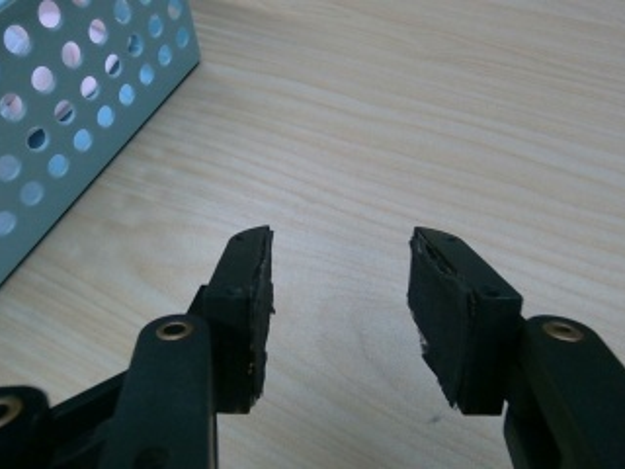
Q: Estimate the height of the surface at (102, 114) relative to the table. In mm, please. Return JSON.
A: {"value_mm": 25}
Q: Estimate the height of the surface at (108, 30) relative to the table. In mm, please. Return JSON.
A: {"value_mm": 52}
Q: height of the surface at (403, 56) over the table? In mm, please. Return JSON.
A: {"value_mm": 0}
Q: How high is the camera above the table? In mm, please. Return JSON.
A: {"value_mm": 152}
